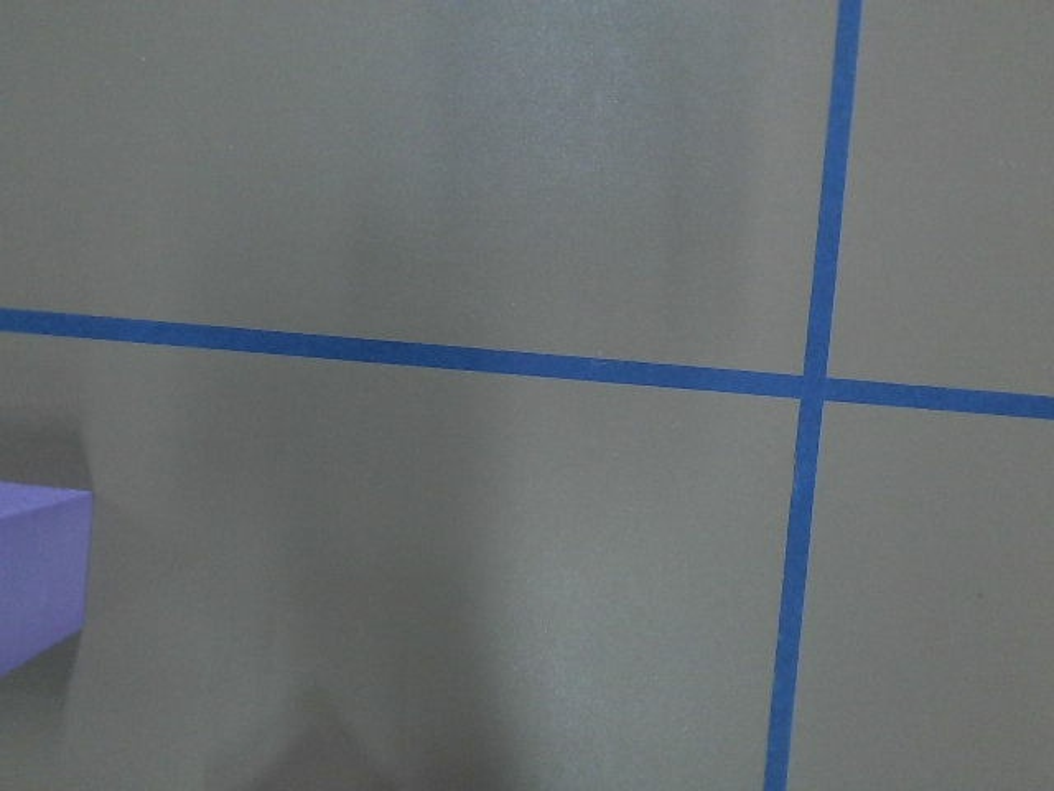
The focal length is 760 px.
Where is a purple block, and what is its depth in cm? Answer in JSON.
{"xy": [45, 523], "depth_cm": 30.0}
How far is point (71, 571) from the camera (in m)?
0.320
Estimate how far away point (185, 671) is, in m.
0.332
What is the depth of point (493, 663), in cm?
33.3
